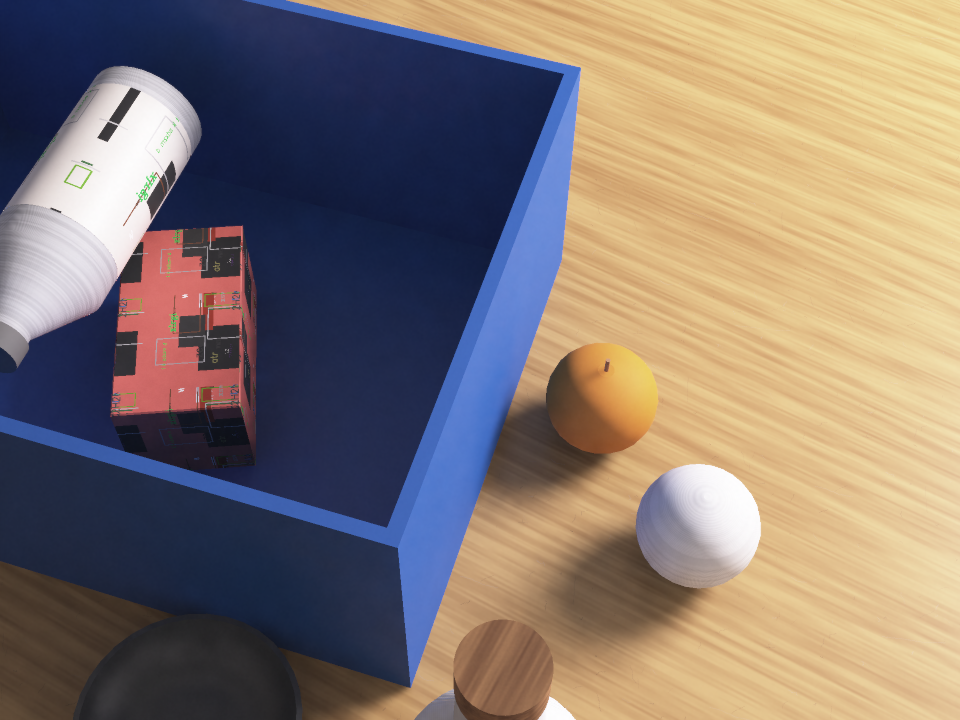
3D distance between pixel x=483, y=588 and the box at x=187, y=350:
0.210 m
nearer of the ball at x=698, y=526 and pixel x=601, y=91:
the ball at x=698, y=526
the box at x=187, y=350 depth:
0.739 m
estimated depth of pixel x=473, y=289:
0.847 m
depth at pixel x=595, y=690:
0.706 m
